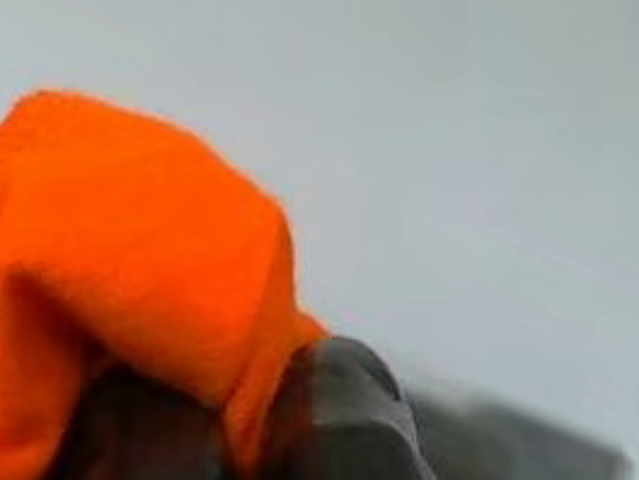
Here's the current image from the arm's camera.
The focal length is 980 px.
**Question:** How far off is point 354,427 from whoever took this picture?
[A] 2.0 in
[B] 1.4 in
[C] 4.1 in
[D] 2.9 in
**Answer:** D

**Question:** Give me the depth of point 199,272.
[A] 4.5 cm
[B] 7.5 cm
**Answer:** B

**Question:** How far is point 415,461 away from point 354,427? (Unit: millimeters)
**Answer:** 5 mm

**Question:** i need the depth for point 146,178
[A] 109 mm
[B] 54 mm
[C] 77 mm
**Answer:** C

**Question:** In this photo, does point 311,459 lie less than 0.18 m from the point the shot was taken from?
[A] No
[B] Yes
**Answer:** B

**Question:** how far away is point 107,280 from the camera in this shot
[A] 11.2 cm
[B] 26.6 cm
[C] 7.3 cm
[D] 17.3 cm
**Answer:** C

